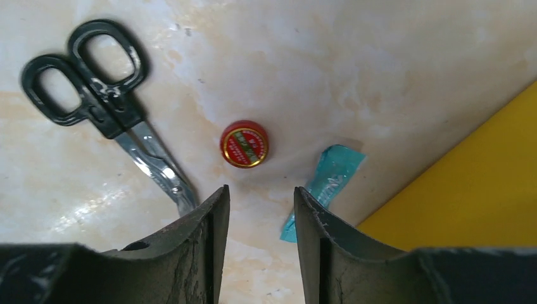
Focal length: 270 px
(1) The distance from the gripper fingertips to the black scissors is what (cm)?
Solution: 8.7 centimeters
